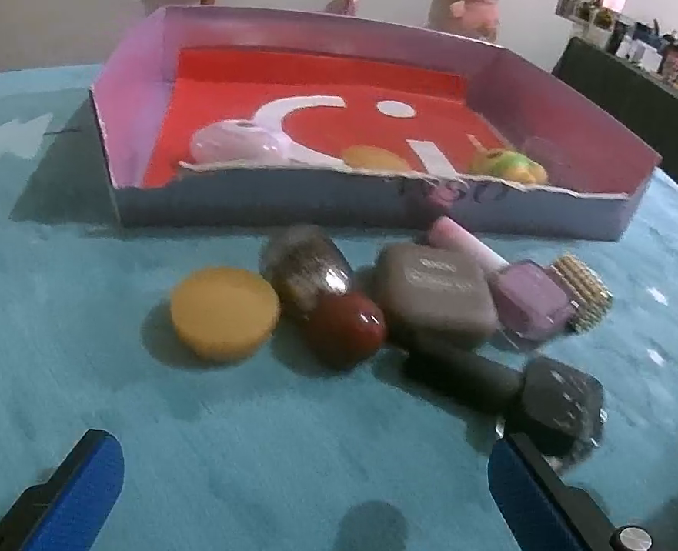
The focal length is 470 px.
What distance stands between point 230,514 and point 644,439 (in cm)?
16.7

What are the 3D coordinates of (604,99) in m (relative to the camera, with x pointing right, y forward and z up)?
(0.815, 1.219, 0.543)

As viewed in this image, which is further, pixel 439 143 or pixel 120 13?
pixel 120 13

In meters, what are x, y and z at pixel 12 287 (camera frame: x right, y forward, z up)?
(-0.135, 0.164, -0.003)

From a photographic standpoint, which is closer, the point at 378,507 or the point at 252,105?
the point at 378,507

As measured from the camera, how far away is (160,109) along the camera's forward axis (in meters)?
0.31

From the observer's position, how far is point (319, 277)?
0.554 ft

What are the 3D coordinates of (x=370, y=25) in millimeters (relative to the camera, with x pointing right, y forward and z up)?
(30, 369, 216)

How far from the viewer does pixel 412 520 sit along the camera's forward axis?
0.13m

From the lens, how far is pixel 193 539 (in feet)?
0.36

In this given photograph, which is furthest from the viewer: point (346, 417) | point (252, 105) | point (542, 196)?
point (252, 105)

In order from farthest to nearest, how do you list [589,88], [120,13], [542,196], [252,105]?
[589,88], [120,13], [252,105], [542,196]

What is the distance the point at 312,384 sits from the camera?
0.16 m

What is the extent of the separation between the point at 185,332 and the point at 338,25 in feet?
1.05

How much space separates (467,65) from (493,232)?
0.23m

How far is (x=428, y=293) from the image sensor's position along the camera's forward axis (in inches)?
7.07

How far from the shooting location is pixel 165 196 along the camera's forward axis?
19.1 centimetres

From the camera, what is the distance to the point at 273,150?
0.765 feet

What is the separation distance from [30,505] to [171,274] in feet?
0.42

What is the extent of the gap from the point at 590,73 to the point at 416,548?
5.138 feet

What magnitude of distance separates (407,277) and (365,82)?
268mm

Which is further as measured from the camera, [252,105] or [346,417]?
[252,105]

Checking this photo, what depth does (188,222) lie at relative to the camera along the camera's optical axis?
210 mm
